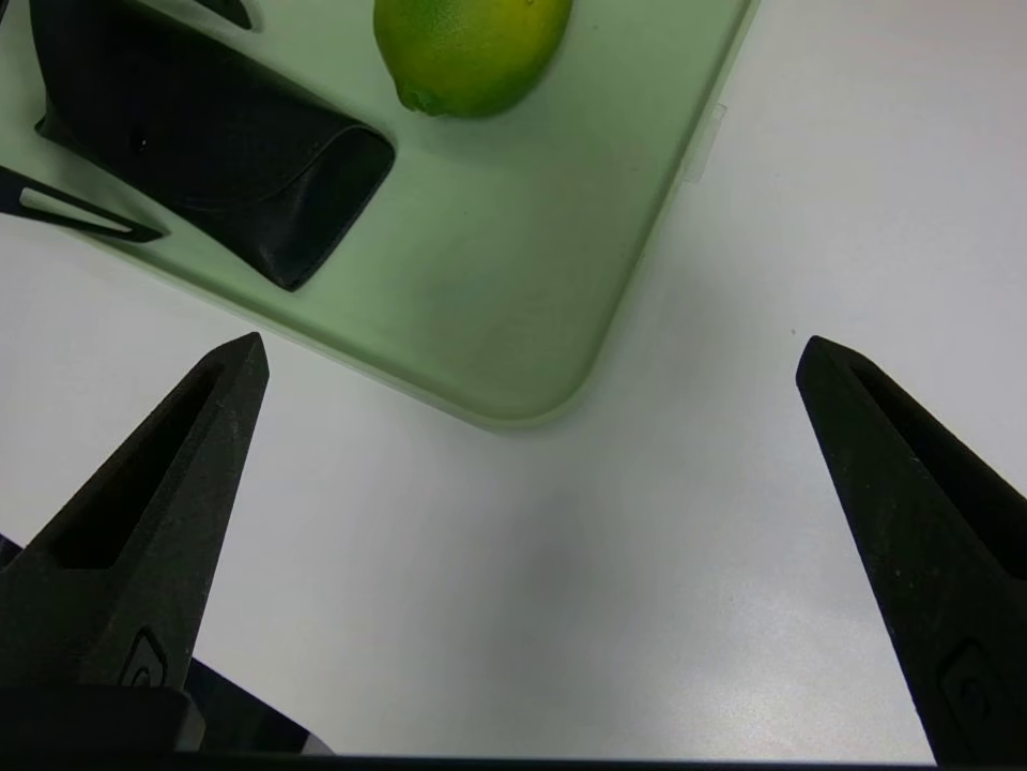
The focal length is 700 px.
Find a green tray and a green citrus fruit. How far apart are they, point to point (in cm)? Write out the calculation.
Green tray: at (461, 298), depth ≈ 27.1 cm
Green citrus fruit: at (466, 49), depth ≈ 22.4 cm
Offset across the image ≈ 7.4 cm
Depth offset = 27.1 − 22.4 = 4.7 cm
Straight-line distance = √(offset across the image² + depth offset²) = √(7.4² + 4.7²) = 8.8 cm
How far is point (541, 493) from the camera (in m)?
0.26
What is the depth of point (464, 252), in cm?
27.3
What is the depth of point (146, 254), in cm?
31.0
